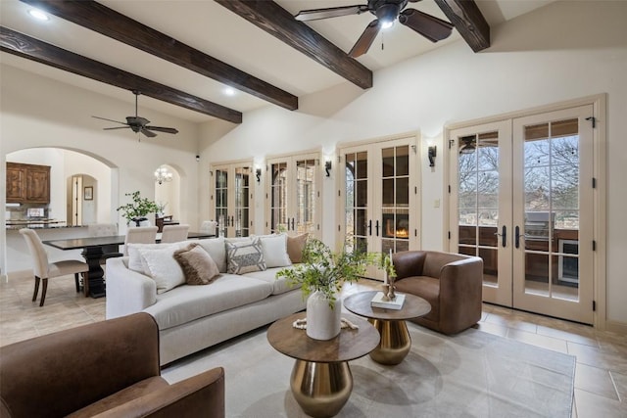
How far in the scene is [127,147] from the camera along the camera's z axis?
22.0 ft

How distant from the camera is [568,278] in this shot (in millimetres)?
3418

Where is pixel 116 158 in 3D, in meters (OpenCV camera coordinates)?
(-4.19, -1.08, 6.50)

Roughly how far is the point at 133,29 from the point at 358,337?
14.3 ft

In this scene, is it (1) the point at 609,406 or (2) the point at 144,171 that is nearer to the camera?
(1) the point at 609,406

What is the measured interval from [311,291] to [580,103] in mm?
3574

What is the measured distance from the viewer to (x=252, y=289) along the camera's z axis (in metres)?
2.97

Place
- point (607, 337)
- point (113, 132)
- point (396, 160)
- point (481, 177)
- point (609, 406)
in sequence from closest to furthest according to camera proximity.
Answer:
1. point (609, 406)
2. point (607, 337)
3. point (481, 177)
4. point (396, 160)
5. point (113, 132)

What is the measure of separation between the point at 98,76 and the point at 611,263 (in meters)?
7.30

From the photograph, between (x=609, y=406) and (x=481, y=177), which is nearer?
(x=609, y=406)

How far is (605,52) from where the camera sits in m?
3.17

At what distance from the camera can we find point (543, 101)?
3531mm

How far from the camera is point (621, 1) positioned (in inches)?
121

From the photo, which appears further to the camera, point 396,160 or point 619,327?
point 396,160

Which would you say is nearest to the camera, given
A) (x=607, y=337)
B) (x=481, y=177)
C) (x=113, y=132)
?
(x=607, y=337)

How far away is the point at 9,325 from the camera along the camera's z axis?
10.6 feet

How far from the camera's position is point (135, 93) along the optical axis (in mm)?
5512

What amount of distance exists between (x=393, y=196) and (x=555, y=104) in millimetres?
2294

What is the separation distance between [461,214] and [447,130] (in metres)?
1.19

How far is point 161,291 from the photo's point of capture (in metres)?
2.67

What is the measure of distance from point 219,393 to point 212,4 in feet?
12.7

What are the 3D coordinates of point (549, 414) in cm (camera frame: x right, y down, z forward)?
(145, 127, 188)

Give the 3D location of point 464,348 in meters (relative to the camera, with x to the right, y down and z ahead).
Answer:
(1.34, 1.24, 2.71)
